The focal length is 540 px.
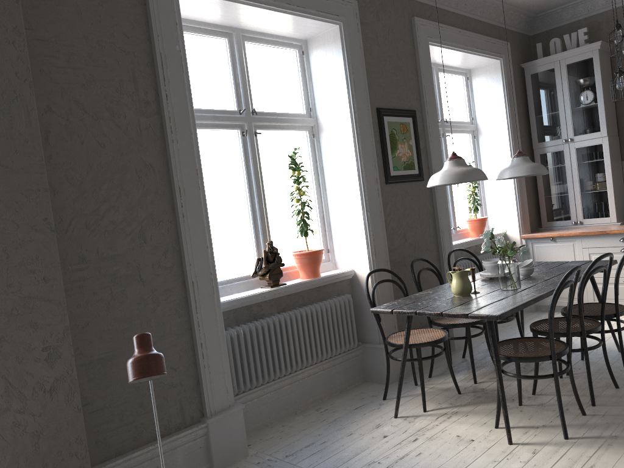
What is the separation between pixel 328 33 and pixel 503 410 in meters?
2.94

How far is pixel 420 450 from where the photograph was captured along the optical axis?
301 centimetres

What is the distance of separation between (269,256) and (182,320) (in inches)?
35.3

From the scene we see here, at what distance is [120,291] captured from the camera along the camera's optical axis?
2.79 meters

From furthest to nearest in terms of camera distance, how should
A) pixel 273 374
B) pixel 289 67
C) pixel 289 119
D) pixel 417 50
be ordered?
pixel 289 67, pixel 417 50, pixel 289 119, pixel 273 374

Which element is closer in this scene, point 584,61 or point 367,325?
point 367,325

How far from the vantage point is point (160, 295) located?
2942mm

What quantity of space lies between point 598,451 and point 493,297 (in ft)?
3.30

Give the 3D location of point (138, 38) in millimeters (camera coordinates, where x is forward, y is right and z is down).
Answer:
(2937, -1074, -1063)

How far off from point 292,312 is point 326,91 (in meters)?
1.76

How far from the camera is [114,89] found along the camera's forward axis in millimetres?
2827

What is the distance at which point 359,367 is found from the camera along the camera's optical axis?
4.30m

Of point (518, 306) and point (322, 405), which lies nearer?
point (518, 306)

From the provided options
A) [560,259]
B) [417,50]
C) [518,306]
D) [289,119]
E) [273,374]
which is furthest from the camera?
[560,259]

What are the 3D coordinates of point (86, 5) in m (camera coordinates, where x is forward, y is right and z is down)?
(2.75, -1.27, -1.16)

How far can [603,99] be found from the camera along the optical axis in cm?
557

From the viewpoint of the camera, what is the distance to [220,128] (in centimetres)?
375

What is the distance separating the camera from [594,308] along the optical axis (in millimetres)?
3942

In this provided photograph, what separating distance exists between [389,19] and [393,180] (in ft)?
4.46

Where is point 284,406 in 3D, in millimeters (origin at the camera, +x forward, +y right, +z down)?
(3754, -351, 1202)

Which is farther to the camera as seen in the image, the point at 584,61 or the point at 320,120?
the point at 584,61

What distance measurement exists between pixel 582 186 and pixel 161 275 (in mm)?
4688

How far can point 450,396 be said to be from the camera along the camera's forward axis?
12.3 ft
